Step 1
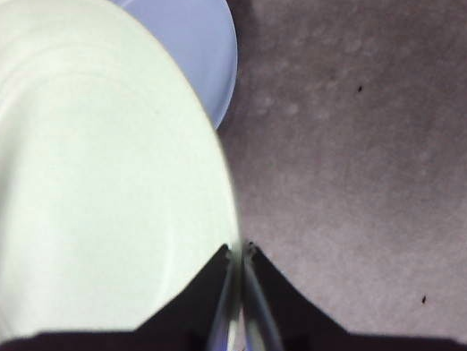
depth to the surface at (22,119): 17.6 cm
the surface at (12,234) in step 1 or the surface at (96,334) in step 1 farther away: the surface at (12,234) in step 1
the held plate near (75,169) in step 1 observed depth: 17.0 cm
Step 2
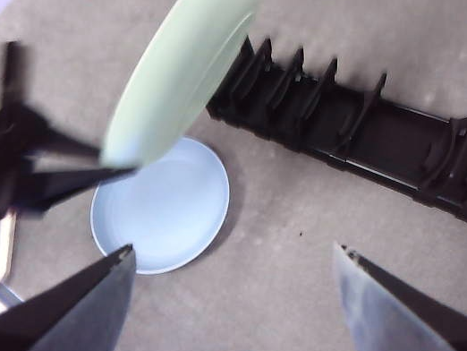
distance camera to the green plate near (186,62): 30.2 cm
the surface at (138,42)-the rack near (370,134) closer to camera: the rack near (370,134)
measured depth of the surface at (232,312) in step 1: 11.9 cm
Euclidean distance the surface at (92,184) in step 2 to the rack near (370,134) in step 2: 36.1 cm
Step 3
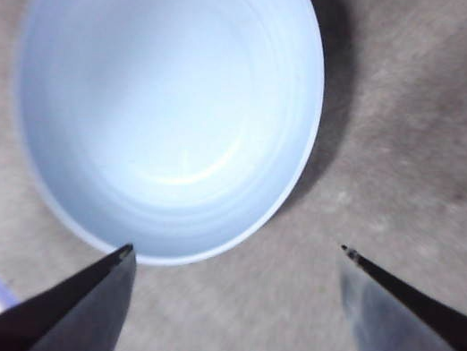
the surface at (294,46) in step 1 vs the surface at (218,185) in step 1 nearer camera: the surface at (218,185) in step 1
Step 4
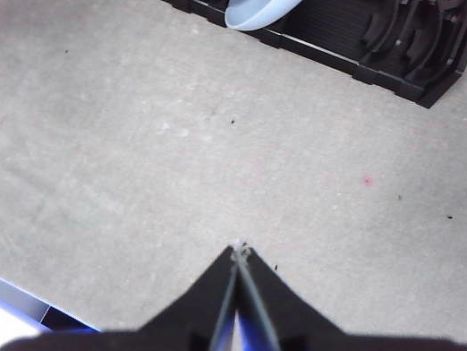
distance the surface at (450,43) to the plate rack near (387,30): 6.6 cm
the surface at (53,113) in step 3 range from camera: 27.3 cm
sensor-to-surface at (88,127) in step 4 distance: 45.8 cm
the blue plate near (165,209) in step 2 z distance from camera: 56.9 cm
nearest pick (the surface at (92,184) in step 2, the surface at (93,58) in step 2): the surface at (92,184) in step 2
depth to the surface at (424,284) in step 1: 30.1 cm
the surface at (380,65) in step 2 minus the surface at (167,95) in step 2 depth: 28.2 cm
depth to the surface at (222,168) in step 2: 55.1 cm
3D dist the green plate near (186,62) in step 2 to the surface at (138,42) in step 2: 46.6 cm
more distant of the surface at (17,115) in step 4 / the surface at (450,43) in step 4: the surface at (17,115) in step 4
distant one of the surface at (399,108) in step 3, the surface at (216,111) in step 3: the surface at (216,111) in step 3
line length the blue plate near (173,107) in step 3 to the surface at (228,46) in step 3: 5.0 cm
